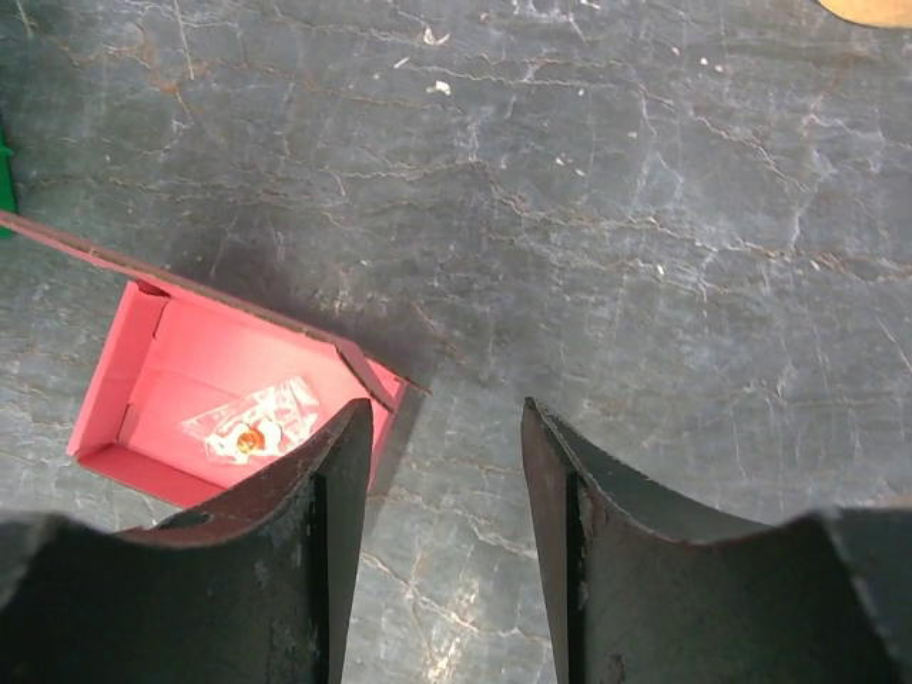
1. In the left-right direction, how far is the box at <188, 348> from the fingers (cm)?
12.2 left
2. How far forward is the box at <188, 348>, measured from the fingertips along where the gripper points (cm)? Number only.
8.5
